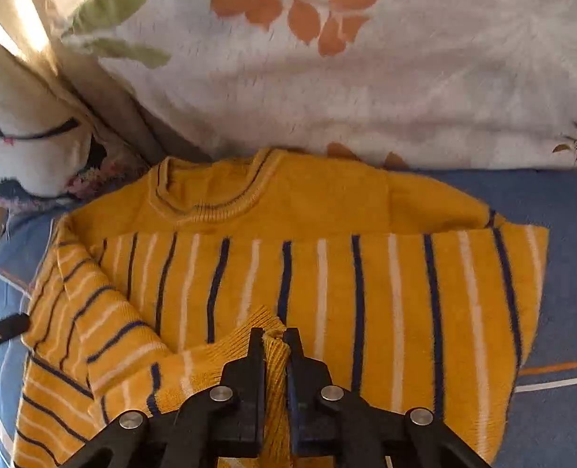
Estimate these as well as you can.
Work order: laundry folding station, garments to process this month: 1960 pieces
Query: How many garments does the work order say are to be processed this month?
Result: 1960 pieces
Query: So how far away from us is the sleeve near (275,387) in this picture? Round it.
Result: 4 in
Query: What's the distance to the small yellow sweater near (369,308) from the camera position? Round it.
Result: 5 in
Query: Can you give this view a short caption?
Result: Gripper pinching a striped shirt
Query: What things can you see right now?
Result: I can see a mustard-yellow top with dark and pale stripes, a pale floral fabric behind it, a dark blue cloth underneath, and my black gripper fingers.
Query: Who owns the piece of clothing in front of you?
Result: I can't tell from the photo.
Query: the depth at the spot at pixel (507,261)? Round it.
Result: 5 in
